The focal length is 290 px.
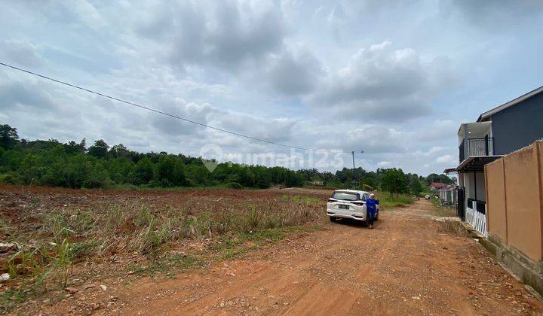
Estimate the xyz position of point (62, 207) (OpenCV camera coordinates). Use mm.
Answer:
(-9260, 2194, 12750)

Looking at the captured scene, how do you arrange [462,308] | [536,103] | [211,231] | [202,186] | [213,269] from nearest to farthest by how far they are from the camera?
[462,308] → [213,269] → [211,231] → [536,103] → [202,186]

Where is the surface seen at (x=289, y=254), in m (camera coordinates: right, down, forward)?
(0.43, 2.34, 6.92)

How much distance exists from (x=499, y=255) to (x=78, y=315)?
8625mm

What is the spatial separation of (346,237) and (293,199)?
1473 cm

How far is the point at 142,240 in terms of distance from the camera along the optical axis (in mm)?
6461

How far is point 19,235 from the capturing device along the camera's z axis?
7.44m

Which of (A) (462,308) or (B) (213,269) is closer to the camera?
(A) (462,308)

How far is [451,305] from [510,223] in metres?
3.27

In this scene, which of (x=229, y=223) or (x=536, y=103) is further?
(x=536, y=103)

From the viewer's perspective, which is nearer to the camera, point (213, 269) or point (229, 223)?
point (213, 269)

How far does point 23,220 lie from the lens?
32.9ft

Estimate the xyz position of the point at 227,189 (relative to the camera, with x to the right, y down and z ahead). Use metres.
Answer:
(-8.11, 5.75, 52.78)

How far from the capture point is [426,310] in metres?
3.99

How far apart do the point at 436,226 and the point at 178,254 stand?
41.3 ft

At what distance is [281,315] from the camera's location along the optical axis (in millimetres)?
3730

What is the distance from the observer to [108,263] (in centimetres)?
558

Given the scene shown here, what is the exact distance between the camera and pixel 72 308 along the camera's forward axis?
11.9 feet

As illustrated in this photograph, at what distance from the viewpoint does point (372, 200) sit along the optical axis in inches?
539

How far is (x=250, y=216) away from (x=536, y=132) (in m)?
17.5

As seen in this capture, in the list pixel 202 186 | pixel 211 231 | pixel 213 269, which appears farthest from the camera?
pixel 202 186

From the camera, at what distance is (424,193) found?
72.8 meters

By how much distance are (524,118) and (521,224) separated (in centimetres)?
1598
